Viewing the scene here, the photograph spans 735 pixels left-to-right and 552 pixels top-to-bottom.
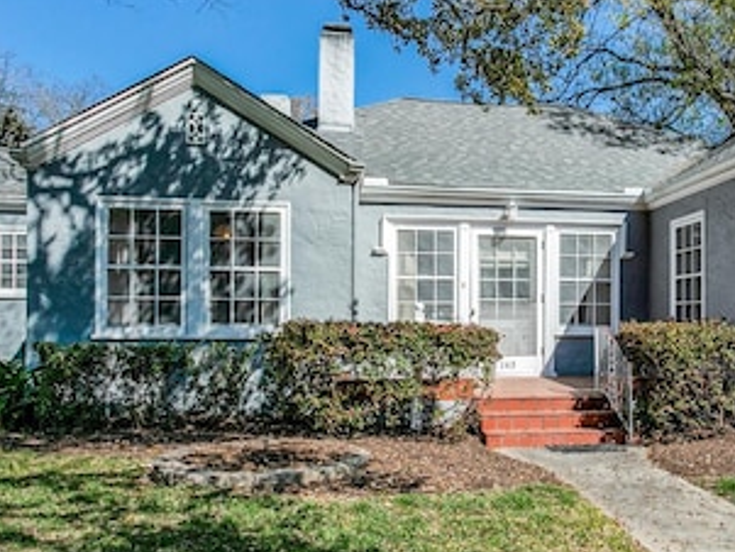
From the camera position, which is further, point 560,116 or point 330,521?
point 560,116

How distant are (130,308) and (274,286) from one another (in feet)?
6.13

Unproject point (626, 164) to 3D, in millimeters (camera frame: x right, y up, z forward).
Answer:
(4667, 2005, 13108)

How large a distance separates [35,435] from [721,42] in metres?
17.8

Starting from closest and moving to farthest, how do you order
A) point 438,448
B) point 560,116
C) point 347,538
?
point 347,538 → point 438,448 → point 560,116

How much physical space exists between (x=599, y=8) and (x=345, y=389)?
14.2m

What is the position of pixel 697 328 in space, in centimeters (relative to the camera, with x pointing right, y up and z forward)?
(389, -61, 837)

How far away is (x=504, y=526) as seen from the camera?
5.33 m

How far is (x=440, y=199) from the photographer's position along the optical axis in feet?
38.8

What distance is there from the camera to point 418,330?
8.92 m

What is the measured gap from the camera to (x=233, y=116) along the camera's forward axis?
10994 mm

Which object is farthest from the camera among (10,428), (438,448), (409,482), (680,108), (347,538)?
(680,108)

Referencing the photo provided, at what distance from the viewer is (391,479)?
6.96m

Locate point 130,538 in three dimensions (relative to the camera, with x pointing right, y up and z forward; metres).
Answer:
(-1.53, -1.76, 5.33)

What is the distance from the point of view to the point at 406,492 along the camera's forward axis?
257 inches

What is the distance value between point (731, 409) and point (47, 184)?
919 cm

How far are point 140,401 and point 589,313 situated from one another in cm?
677

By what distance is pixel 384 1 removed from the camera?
8734mm

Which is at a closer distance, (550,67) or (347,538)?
(347,538)

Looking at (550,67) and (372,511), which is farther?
(550,67)

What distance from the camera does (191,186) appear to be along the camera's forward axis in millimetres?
10930

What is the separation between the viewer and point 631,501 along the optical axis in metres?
6.01

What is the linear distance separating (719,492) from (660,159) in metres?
8.71
